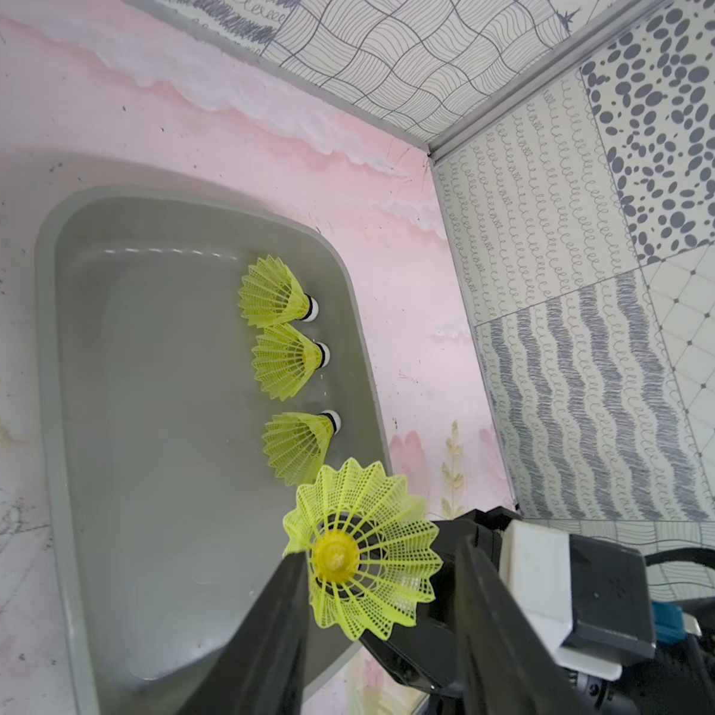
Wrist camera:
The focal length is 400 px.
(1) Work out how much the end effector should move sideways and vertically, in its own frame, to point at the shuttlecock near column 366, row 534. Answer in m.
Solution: 0.007 left / 0.060 down
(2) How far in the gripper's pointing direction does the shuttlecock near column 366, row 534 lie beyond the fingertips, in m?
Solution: 0.060
